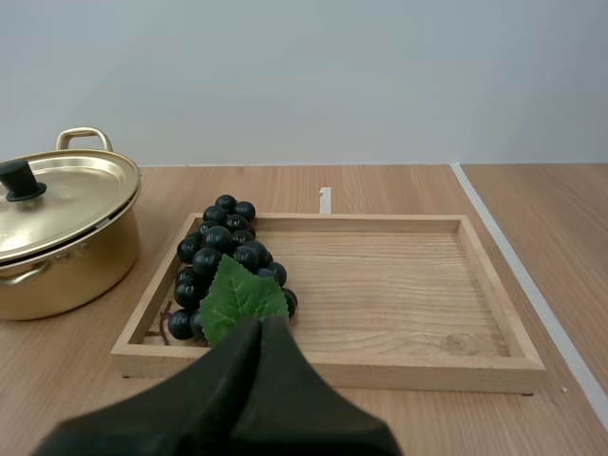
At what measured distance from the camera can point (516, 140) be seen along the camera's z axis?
17.64 inches

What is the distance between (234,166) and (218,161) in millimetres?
21

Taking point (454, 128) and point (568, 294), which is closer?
point (568, 294)

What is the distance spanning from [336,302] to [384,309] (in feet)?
0.12

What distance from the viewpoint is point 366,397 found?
0.22 m

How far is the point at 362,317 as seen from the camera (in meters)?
0.26

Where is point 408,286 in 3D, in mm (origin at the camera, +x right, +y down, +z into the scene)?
(79, 43, 287)

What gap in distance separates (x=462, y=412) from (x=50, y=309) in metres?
0.29

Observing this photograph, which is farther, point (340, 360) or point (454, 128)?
point (454, 128)

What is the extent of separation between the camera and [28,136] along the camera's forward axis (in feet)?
1.58

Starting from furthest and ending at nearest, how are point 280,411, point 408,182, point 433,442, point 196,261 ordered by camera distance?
point 408,182
point 196,261
point 433,442
point 280,411

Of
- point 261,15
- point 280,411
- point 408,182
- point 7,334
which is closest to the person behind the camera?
point 280,411

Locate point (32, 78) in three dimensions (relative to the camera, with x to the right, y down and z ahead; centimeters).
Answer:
(-32.7, -18.3, 43.5)

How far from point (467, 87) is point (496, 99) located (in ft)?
0.12

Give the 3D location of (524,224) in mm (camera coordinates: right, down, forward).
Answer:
(215, -7, 360)

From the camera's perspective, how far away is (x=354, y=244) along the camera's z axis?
13.04 inches

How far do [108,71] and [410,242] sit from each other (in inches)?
15.43

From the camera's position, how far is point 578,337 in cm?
25.3

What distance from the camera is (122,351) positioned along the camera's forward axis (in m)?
0.23

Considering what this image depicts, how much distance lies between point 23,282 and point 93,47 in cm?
29.7

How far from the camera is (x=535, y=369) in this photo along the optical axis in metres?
0.21

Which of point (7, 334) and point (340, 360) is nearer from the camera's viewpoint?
point (340, 360)

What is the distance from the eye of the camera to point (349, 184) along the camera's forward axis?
0.44 m
